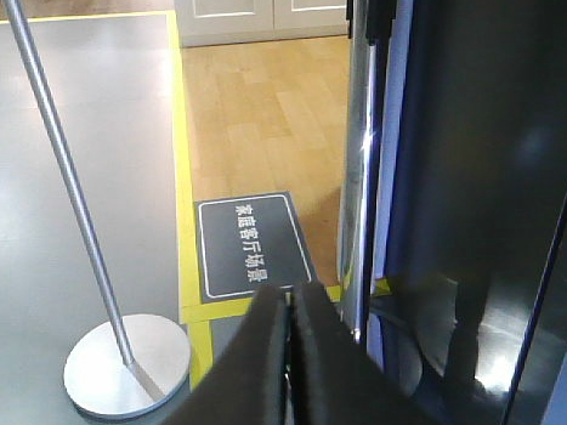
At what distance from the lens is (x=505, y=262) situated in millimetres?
906

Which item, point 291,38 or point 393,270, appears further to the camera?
point 291,38

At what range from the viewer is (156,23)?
10.607ft

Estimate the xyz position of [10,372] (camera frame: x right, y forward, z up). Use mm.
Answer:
(-610, 1386, -355)

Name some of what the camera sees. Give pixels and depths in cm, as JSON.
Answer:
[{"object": "chrome stanchion post", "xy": [364, 140], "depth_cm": 99.6}, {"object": "floor", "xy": [11, 187], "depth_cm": 198.8}, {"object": "fridge", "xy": [495, 151], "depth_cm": 89.1}]

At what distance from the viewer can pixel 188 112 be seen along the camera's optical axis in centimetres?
239.8

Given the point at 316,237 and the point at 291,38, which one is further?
the point at 291,38

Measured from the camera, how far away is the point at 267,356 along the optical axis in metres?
0.089

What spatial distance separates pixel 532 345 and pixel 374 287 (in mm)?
670

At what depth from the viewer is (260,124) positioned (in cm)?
230.6

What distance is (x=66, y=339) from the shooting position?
4.783 ft

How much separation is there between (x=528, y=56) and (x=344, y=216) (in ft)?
1.501

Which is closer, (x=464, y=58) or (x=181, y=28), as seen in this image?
(x=464, y=58)

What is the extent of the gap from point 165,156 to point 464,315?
1.323 metres

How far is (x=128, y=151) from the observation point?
2.160 meters

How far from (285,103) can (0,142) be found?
1.091m

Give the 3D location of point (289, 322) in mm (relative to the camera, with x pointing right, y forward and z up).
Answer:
(1, 100, -18)

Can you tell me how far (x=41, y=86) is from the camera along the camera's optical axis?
0.931 m
